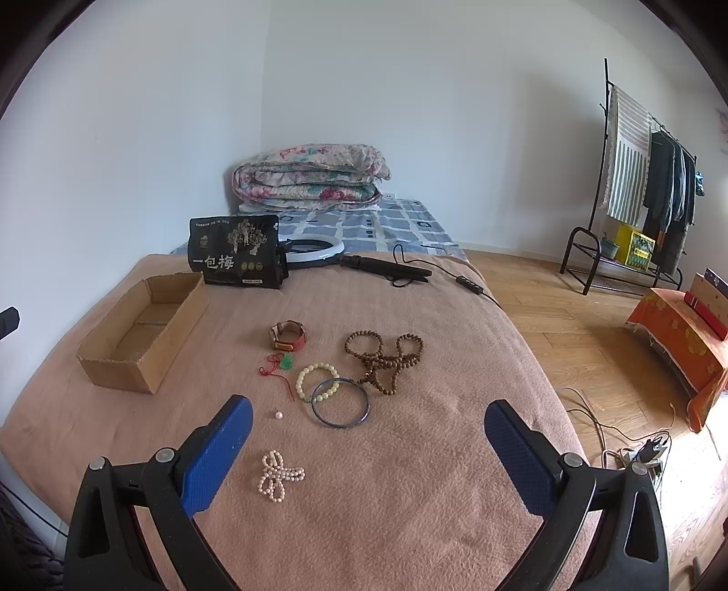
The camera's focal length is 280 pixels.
Q: I'd like the distance from the camera to the spot at pixel 380,129.
A: Around 142 centimetres.
Q: Please tell me whether the spot at pixel 288,319 or the spot at pixel 521,174 is farther from the camera.
A: I'd go with the spot at pixel 521,174.
Q: With the spot at pixel 239,421 as zero, what's the depth of the spot at pixel 559,122?
A: About 115 centimetres.
Q: What is the distance between the camera and the spot at pixel 322,83?
A: Maybe 124 centimetres.
Q: Range to the spot at pixel 417,466?
A: 26 centimetres, roughly.
Q: Next, the distance between the spot at pixel 521,174 and the spot at pixel 322,83.
A: Roughly 141 centimetres.
